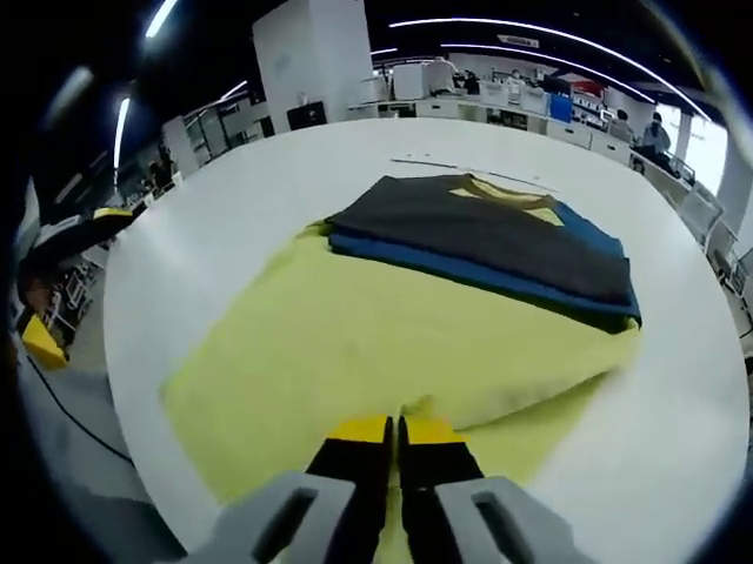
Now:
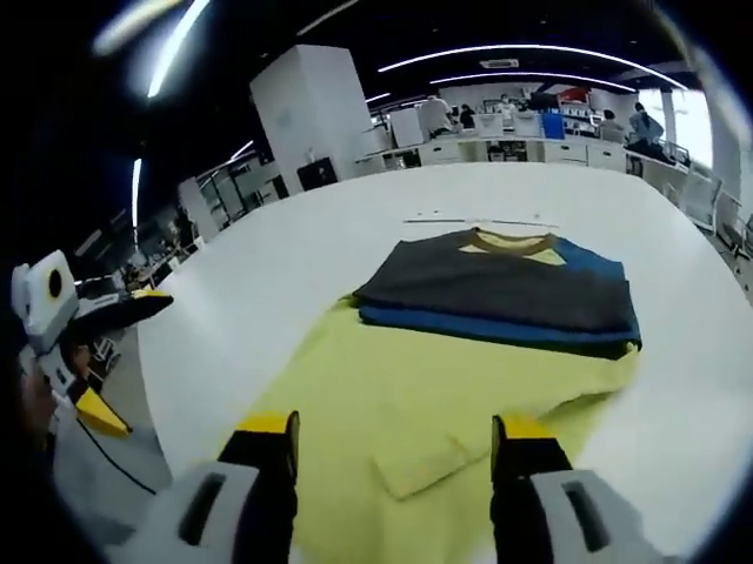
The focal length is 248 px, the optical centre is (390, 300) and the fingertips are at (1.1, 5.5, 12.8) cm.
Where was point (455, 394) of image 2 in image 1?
[429, 341]
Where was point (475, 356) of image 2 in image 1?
[454, 299]
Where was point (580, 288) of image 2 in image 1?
[577, 252]
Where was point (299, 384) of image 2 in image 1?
[256, 311]
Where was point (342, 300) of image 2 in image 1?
[312, 226]
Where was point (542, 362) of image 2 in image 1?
[531, 318]
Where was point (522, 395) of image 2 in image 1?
[509, 353]
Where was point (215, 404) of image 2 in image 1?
[170, 335]
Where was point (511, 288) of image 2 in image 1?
[503, 236]
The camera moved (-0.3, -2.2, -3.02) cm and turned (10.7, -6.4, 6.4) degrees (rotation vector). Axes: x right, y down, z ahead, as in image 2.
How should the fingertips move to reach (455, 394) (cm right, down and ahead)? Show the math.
In image 1: (429, 341)
Lens distortion: too large to triangulate
Depth by eye: about 17.7 cm
Right of the camera: about 5.1 cm
Down from the camera: about 7.2 cm
Offset = (right, down, depth) - fingertips = (5.1, 7.2, 17.7) - (1.1, 5.5, 12.8) = (4.0, 1.7, 4.9) cm
Between the fingers? no
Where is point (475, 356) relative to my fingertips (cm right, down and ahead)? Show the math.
In image 1: (454, 299)
Lens distortion: too large to triangulate
Depth by eye: about 19.8 cm
Right of the camera: about 7.3 cm
Down from the camera: about 4.8 cm
Offset = (right, down, depth) - fingertips = (7.3, 4.8, 19.8) - (1.1, 5.5, 12.8) = (6.2, -0.7, 7.0) cm
Between the fingers? no
